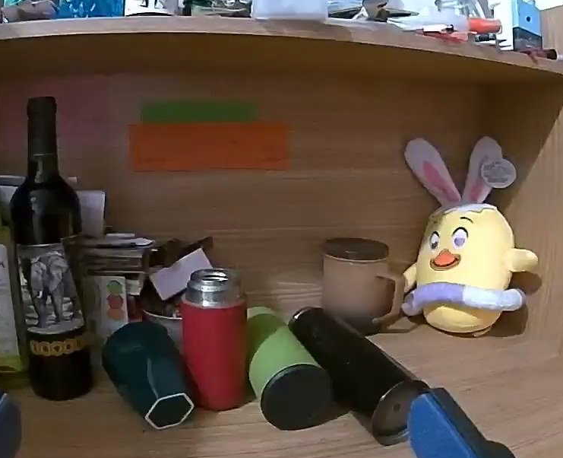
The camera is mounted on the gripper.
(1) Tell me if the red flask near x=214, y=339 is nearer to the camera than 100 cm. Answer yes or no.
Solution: Yes
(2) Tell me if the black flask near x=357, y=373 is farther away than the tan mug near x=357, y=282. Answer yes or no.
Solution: No
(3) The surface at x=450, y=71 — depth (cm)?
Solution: About 54.8 cm from the camera.
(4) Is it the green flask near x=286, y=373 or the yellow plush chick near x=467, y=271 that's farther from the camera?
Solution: The more distant is the yellow plush chick.
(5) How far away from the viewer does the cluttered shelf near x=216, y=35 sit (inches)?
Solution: Close to 14.7 in.
